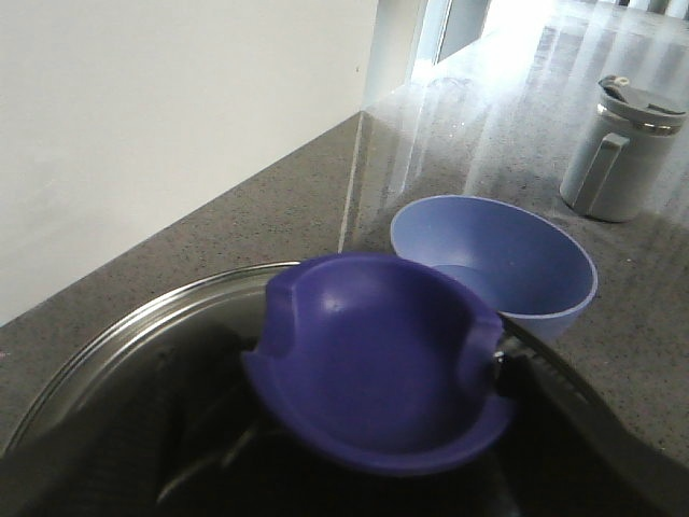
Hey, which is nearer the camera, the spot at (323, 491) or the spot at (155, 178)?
The spot at (323, 491)

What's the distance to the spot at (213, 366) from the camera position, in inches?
6.4 in

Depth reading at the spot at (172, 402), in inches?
4.0 in

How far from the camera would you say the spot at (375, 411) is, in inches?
4.4 in

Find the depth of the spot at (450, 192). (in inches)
23.1 in

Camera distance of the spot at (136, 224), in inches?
16.6 in

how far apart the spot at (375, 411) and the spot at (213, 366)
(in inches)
2.7 in

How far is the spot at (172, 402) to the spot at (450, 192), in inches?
20.3 in

